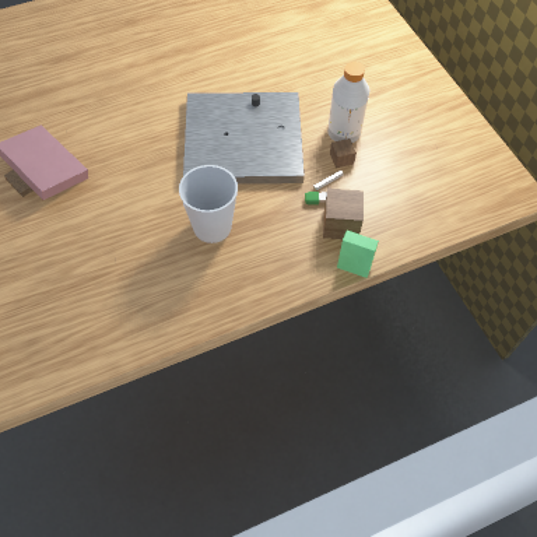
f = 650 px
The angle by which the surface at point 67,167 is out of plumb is 78°.
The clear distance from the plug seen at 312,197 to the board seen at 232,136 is 1.0 inches.
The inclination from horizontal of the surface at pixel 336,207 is 0°.
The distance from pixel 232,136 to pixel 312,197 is 6.8 inches.
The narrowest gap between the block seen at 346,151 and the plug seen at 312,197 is 2.3 inches.
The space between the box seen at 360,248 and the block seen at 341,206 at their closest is 1.3 inches.
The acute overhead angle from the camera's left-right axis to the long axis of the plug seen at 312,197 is 3°.
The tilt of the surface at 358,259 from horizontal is 90°.
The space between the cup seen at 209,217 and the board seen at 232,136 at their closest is 2.0 inches.
